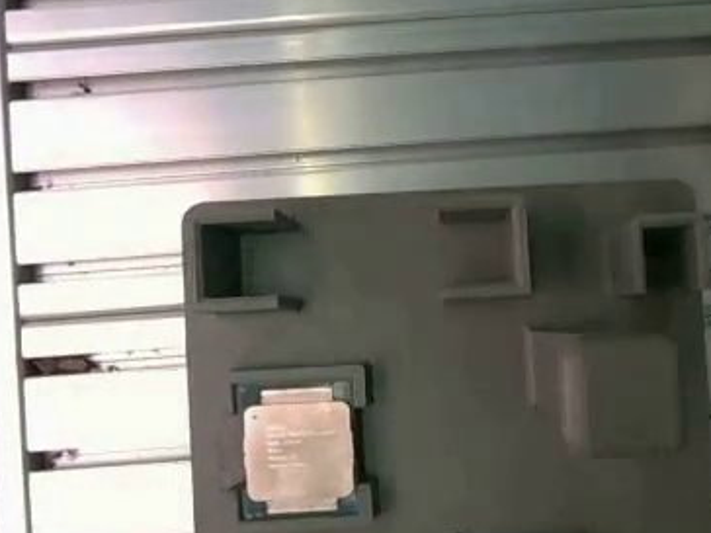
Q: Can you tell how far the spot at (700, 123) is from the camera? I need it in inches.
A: 12.6in
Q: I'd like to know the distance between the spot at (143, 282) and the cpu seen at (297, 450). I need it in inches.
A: 3.9in
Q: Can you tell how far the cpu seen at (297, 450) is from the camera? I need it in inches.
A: 12.2in
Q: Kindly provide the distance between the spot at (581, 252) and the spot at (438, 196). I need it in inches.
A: 2.5in
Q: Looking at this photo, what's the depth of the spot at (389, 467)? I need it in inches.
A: 12.6in
